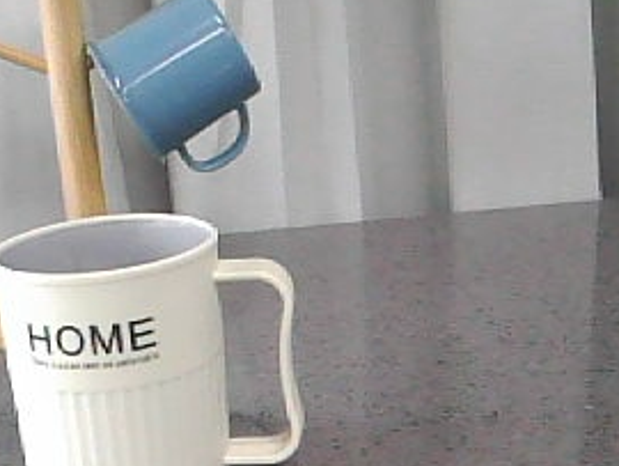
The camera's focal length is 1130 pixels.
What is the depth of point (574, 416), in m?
0.445
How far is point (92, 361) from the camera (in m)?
0.377
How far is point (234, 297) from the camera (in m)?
0.628
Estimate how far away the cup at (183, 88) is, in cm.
58.3
